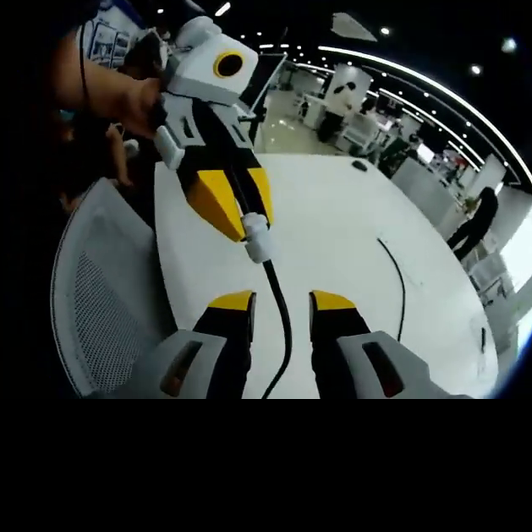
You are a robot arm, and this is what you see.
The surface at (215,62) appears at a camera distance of 4 in.
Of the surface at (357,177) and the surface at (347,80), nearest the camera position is the surface at (357,177).
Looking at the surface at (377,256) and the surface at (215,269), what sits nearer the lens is the surface at (215,269).
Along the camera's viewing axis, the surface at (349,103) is 112 in out.
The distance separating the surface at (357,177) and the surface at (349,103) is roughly 116 in.
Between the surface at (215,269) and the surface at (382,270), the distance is 17 in.
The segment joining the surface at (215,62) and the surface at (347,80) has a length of 238 in.
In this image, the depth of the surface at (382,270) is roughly 15 in.
